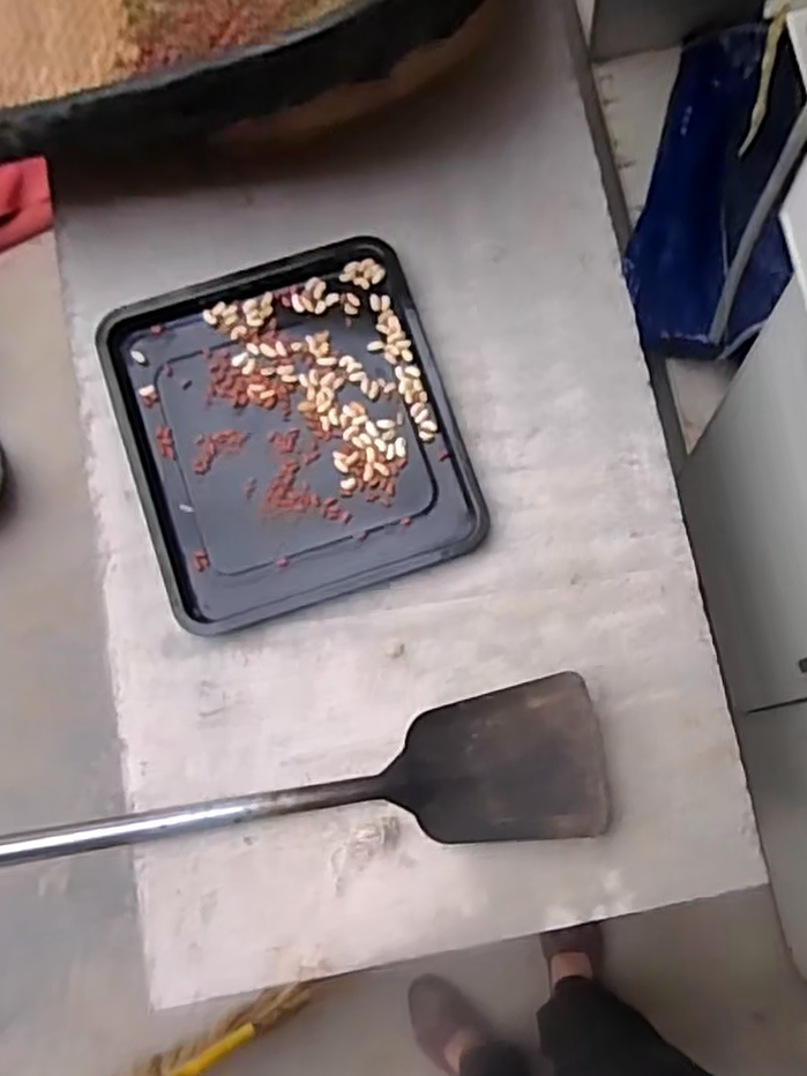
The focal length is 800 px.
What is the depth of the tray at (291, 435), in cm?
67.8
